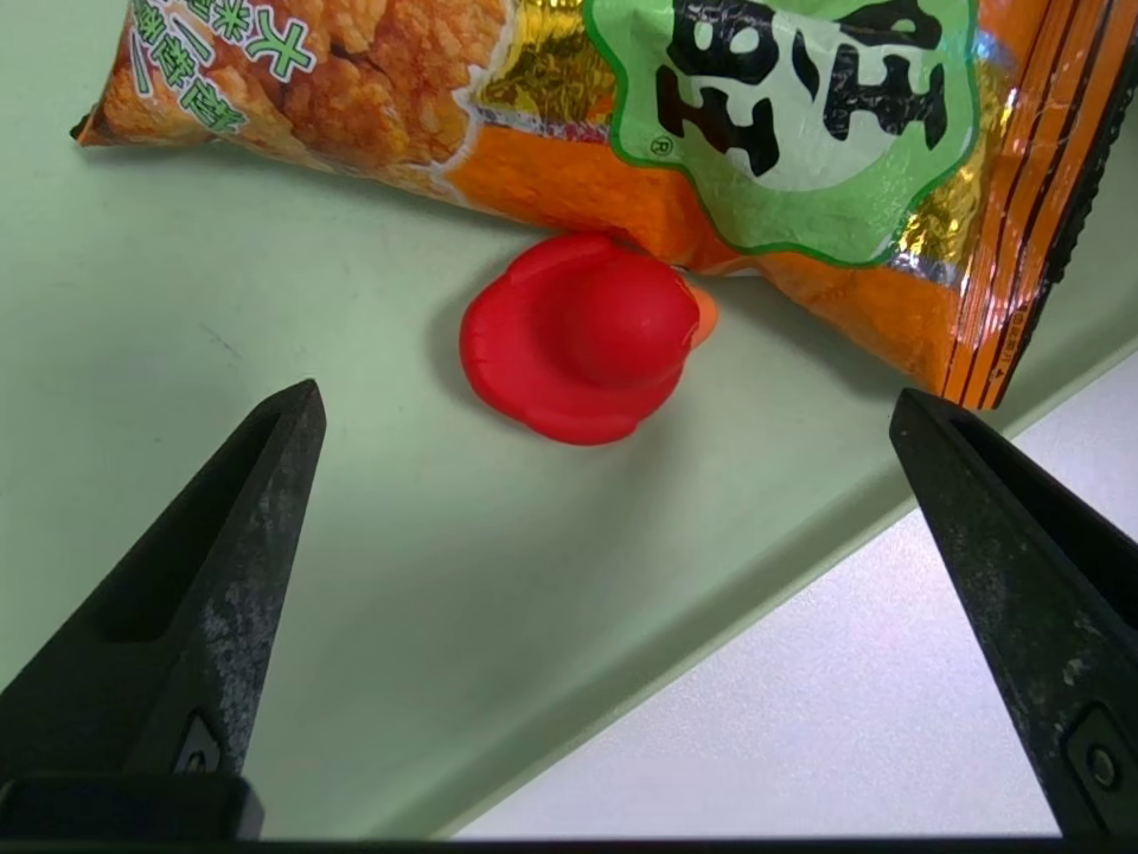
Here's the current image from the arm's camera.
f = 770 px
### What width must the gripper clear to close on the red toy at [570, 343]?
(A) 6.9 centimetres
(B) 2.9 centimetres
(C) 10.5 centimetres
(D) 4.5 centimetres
(D)

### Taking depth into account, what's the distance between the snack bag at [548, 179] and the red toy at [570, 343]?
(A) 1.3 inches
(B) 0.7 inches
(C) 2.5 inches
(A)

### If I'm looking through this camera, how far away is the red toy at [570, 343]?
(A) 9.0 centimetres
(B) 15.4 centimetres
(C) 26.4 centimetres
(B)

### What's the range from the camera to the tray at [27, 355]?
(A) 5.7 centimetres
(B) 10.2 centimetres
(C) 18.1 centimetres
(C)

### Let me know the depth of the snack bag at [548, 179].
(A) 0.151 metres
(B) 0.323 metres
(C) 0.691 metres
(A)

